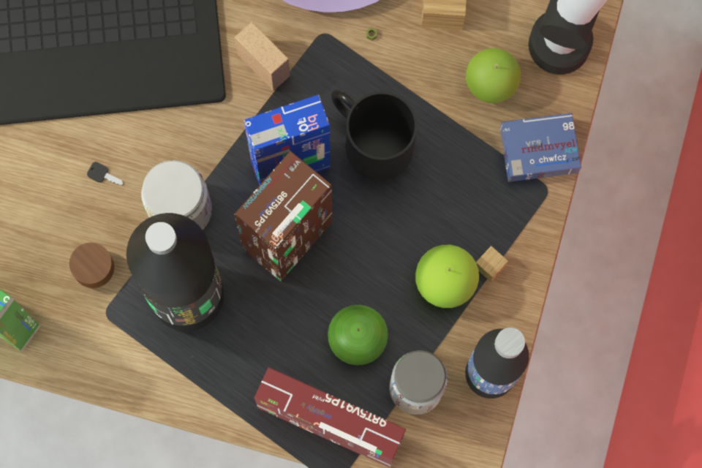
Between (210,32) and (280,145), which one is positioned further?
(210,32)

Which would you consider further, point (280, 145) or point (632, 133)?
point (632, 133)

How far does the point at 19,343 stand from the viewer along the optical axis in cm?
193.9

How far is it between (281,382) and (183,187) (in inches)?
9.86

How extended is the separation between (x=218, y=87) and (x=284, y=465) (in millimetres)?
844

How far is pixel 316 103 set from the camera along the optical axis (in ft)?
6.081

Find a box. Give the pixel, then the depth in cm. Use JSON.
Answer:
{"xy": [288, 135], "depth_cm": 184.5}

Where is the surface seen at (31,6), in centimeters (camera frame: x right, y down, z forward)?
(-39.3, -28.0, 205.7)

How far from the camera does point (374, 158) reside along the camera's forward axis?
6.337 feet

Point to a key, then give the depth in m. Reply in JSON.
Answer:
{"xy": [102, 173], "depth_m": 2.019}

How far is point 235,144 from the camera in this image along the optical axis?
2.032 meters

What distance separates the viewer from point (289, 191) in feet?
6.007

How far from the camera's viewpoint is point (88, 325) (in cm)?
198.1

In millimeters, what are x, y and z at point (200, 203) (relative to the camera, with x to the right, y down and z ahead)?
(-173, -35, 1920)

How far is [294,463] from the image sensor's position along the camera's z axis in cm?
267.5

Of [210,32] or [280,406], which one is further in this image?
[210,32]

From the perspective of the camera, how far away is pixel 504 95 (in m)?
2.005

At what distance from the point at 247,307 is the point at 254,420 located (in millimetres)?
134

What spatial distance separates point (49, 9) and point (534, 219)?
0.647m
